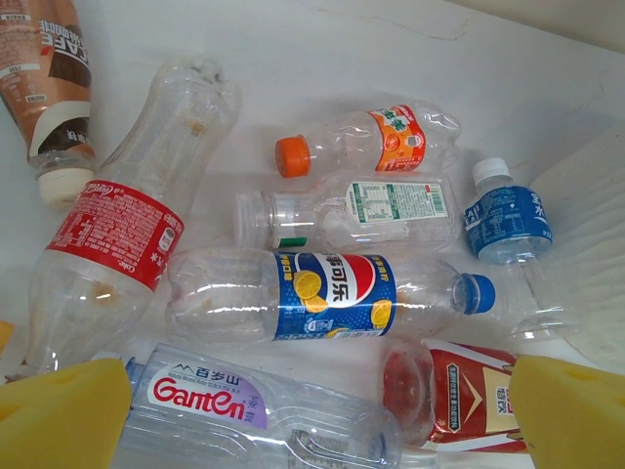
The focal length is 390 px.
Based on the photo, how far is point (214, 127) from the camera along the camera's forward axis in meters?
0.273

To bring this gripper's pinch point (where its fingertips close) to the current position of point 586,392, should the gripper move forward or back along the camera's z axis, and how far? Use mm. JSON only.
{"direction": "back", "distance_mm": 22}

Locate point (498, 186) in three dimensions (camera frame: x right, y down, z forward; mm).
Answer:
(158, -41, 326)

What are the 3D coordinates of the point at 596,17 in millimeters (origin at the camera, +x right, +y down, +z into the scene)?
(377, -288, 507)

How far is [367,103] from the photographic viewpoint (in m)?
0.372

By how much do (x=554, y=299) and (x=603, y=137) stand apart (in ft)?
0.438

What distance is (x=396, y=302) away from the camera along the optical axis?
24.7 centimetres

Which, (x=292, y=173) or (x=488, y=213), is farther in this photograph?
(x=488, y=213)

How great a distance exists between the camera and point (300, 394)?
0.225 meters

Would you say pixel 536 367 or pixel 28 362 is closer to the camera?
pixel 536 367

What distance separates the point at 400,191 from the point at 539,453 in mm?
206

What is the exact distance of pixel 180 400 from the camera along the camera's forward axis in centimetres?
19.3

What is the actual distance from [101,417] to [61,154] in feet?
0.683

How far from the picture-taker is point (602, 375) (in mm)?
78

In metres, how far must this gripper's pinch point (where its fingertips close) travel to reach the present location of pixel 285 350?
0.184

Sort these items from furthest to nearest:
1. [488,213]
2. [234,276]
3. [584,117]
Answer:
[584,117] → [488,213] → [234,276]

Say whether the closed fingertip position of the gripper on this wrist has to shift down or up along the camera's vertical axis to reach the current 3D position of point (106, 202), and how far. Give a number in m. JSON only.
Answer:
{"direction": "up", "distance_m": 0.052}

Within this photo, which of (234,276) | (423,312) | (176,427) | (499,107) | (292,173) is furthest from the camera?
(499,107)

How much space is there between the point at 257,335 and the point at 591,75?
0.568 m

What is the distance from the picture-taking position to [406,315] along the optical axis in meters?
0.251

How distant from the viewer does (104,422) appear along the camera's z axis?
0.085 metres

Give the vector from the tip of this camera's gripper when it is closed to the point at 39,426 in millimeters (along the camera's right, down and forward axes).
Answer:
(-49, -2, -28)

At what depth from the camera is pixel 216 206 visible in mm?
290

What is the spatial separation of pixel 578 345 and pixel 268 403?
285mm

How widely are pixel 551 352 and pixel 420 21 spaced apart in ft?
1.228

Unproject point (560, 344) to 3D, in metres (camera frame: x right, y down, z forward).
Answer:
(0.221, 0.099, 0.340)
